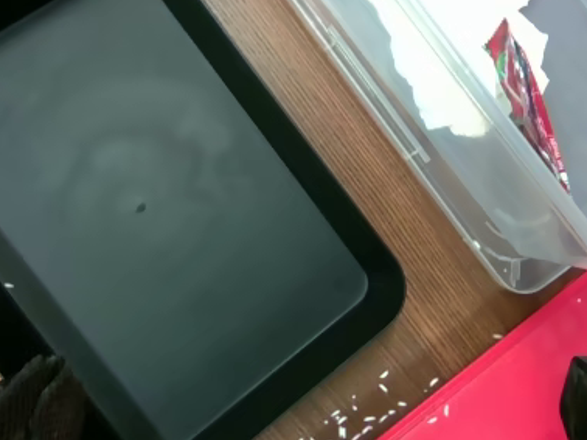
- How far forward until the jaws are level with the black tray at x=135, y=204, in mm?
- I'd say 190 millimetres.
- Operator question: is the black tray at x=135, y=204 to the gripper's left in this view?
- yep
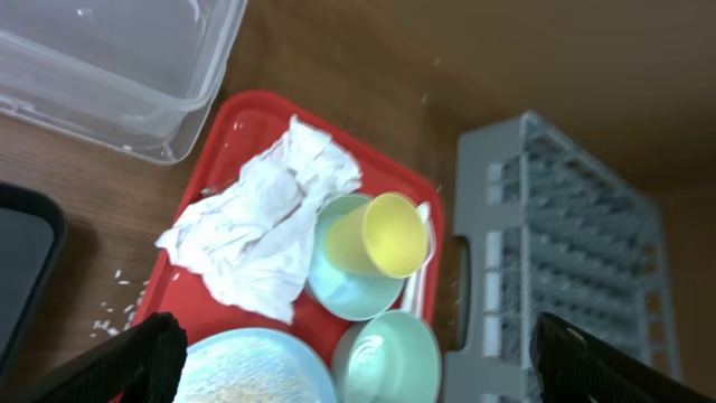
- How far forward until the jaws are level with the napkin at x=263, y=228, in mm?
- I'd say 215 millimetres.
- Operator question: is the napkin at x=263, y=228 to the gripper's left in this view?
- yep
